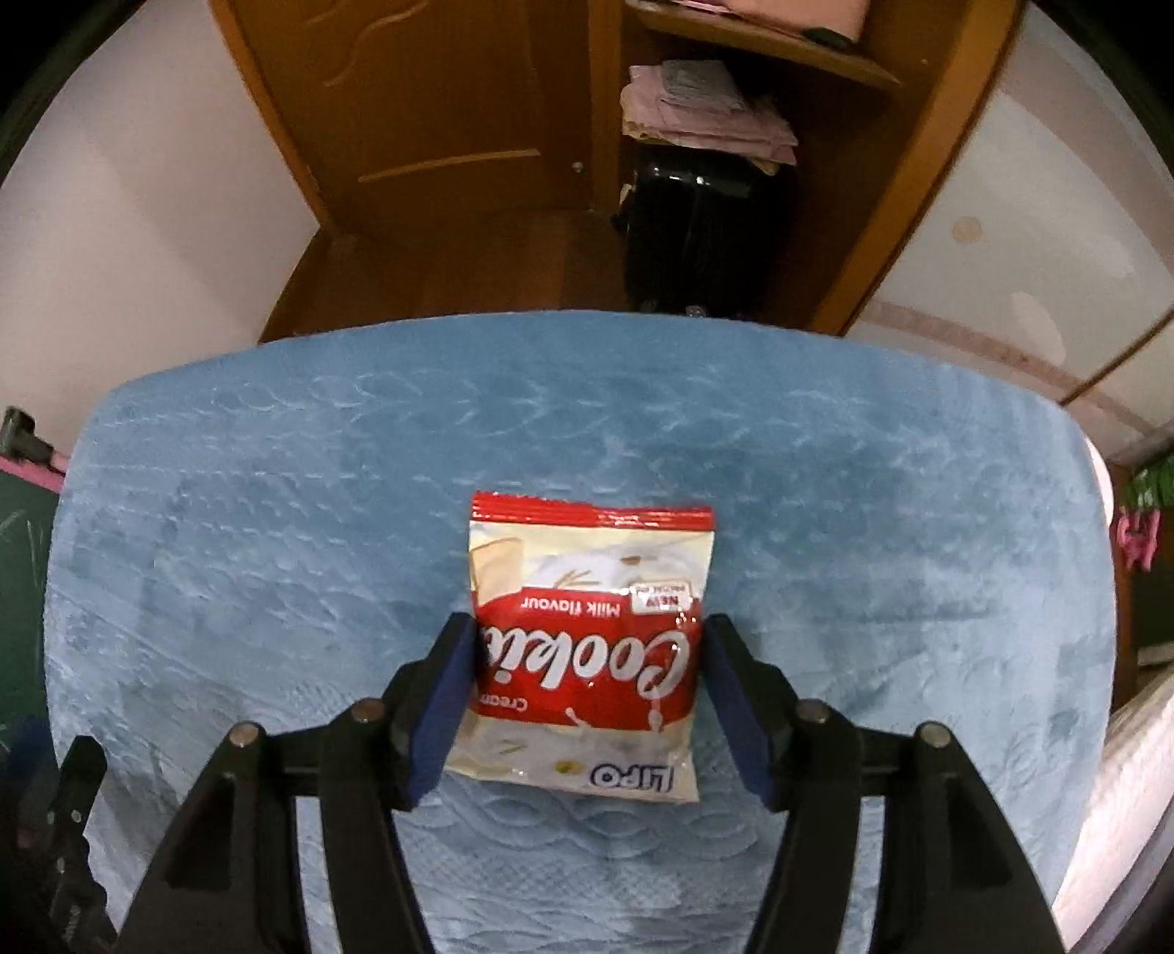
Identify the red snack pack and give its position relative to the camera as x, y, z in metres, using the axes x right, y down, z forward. (-0.001, 0.023, 0.113)
